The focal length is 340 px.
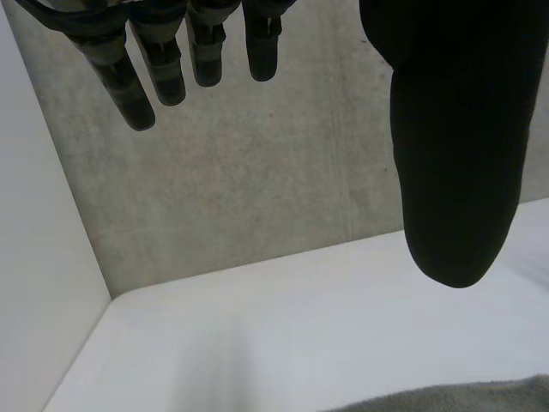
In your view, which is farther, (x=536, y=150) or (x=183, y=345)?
(x=536, y=150)

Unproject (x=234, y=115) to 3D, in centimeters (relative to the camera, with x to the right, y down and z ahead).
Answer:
(-8.2, -19.0, 68.3)

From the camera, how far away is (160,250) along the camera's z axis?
74.6 centimetres

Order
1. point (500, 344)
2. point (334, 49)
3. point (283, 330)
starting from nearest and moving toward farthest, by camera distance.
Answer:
point (500, 344), point (283, 330), point (334, 49)

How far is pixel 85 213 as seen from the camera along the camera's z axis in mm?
702

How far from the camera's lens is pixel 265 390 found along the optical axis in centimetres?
42.7

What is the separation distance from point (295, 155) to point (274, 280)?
266 mm

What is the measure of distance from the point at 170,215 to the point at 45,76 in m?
0.345

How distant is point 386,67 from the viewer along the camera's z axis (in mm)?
694

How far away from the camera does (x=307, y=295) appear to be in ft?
2.009

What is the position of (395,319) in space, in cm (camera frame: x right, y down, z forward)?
(18.3, 16.8, 50.8)

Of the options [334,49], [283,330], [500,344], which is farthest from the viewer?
[334,49]

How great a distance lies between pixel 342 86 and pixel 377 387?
552 mm

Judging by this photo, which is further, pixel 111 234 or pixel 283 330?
pixel 111 234

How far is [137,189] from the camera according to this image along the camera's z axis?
70.2 centimetres

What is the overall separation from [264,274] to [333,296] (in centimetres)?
17.7

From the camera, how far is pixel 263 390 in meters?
0.427

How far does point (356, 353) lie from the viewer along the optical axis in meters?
0.459

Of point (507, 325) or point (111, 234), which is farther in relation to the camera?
point (111, 234)

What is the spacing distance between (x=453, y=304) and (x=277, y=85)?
507 millimetres

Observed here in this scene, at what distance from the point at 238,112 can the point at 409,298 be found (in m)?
0.470

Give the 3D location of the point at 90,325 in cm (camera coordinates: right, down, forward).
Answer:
(-35.1, 22.2, 63.6)

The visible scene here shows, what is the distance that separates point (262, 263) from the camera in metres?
0.771
